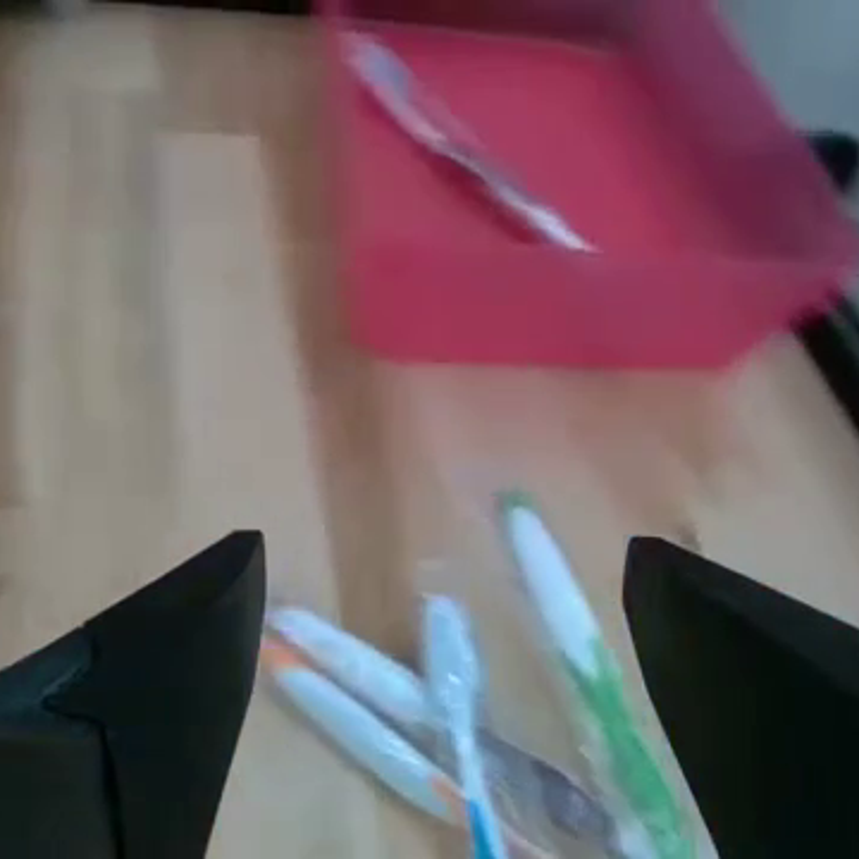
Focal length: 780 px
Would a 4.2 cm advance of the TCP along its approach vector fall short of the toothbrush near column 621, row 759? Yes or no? Yes.
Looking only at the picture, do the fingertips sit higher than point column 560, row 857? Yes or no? Yes.
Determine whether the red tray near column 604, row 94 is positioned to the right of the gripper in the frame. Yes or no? Yes.
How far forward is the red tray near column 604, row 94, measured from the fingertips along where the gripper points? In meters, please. ~0.367 m.
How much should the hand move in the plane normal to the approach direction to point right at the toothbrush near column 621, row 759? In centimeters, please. 5.9 cm right; 10.7 cm down.
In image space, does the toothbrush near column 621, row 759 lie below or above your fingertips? Below.
